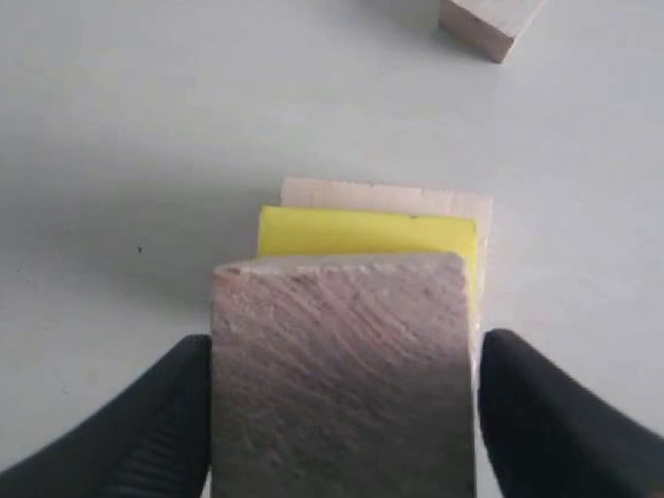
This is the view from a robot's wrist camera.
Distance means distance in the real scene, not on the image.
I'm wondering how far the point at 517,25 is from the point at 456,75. 46 mm.
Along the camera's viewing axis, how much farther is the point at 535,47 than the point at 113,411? 197 mm.
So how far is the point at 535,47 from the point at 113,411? 270 mm.
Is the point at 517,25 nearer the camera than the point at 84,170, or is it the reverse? The point at 517,25.
